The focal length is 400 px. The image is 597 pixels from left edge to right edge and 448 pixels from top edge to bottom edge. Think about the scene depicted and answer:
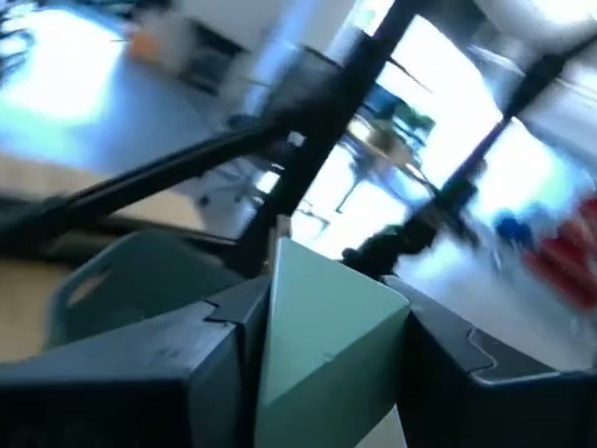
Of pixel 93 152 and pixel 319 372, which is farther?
pixel 93 152

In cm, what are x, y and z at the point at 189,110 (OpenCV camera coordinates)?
(-104.2, -108.9, 383.4)

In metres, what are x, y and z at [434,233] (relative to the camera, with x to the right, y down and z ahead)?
(0.195, 0.013, 0.581)

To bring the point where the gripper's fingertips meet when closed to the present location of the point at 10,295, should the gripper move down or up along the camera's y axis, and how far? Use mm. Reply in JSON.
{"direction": "down", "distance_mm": 34}

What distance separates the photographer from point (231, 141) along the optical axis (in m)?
0.354

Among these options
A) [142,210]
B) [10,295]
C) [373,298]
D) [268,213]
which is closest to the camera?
[373,298]

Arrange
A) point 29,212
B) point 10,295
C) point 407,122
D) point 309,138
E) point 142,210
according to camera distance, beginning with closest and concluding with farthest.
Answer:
point 10,295
point 29,212
point 309,138
point 142,210
point 407,122

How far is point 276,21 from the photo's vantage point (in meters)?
3.877

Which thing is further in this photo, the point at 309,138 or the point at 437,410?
the point at 309,138

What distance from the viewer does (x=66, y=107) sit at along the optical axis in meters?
2.469

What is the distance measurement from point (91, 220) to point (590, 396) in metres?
0.355

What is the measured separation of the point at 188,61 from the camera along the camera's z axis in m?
3.976

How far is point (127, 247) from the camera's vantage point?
313 mm

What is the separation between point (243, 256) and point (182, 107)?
3655 mm

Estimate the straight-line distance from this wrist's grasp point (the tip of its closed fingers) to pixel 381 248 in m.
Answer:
0.512

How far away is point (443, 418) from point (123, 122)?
3.083m

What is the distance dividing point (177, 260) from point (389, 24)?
265mm

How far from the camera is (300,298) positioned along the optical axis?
95mm

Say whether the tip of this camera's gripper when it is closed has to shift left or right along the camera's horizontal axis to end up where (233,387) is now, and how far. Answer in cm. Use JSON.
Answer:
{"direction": "left", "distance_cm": 1.8}

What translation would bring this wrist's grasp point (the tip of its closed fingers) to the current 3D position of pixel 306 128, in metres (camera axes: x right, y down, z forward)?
(0.000, -0.109, 0.268)

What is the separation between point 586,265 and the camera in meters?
3.014

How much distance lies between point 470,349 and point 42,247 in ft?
1.193

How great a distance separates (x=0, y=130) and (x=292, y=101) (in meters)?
2.151

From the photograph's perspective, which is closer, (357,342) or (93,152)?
(357,342)

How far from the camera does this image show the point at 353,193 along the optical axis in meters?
3.882

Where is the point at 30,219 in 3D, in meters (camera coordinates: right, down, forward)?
(-0.218, -0.004, 0.319)

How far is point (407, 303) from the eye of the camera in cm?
8.7
